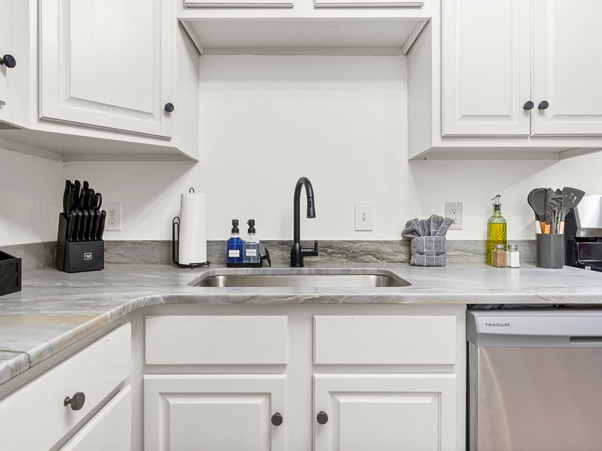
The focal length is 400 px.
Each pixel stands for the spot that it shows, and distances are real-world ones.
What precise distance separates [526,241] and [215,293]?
4.64 ft

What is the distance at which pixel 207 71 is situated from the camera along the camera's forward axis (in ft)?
5.88

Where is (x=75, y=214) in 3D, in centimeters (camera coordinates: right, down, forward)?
(-83, -4, 148)

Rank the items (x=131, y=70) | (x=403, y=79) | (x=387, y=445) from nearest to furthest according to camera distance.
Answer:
(x=387, y=445) → (x=131, y=70) → (x=403, y=79)

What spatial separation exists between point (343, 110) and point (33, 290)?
1.36 meters

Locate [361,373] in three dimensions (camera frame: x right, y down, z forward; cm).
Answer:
(17, 42, 112)

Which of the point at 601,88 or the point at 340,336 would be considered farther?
the point at 601,88

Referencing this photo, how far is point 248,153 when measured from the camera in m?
1.79

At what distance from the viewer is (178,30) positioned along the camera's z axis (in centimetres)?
150

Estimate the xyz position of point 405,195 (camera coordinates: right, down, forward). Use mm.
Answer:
(471, -133, 1791)

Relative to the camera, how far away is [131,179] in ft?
5.86

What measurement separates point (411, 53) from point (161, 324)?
1471 mm

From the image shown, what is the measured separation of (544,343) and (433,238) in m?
0.64

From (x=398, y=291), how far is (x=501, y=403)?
1.34ft

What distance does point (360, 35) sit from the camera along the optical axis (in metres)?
1.65

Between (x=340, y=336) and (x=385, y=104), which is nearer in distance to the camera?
(x=340, y=336)

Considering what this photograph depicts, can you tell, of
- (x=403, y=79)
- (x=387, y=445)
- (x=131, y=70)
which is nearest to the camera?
(x=387, y=445)

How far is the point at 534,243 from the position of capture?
5.79ft

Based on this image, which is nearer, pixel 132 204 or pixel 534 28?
pixel 534 28

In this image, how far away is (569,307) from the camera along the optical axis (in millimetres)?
1132

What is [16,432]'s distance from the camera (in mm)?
622

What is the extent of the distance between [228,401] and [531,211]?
1510 mm

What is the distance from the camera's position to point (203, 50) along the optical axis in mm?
1782
